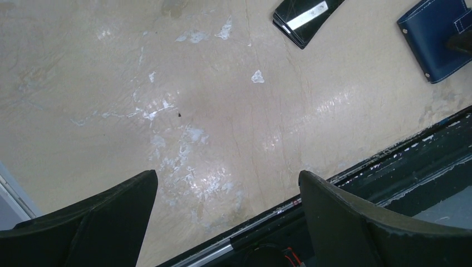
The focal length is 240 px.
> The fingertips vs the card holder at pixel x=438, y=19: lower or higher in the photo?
The fingertips are lower in the photo.
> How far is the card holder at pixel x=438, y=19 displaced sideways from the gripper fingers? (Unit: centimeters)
Should be 26.8 cm to the right.
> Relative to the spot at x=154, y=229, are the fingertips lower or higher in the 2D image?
The fingertips are higher in the 2D image.
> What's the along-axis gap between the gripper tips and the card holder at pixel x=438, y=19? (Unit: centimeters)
Still 23.7 cm.
